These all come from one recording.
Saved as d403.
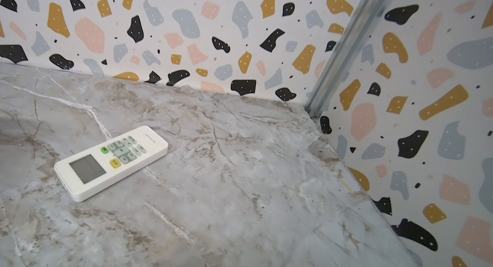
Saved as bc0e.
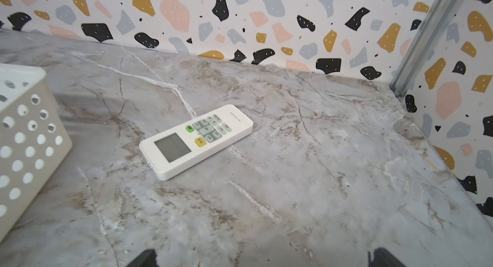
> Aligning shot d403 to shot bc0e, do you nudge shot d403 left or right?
right
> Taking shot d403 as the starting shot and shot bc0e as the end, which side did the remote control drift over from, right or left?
left
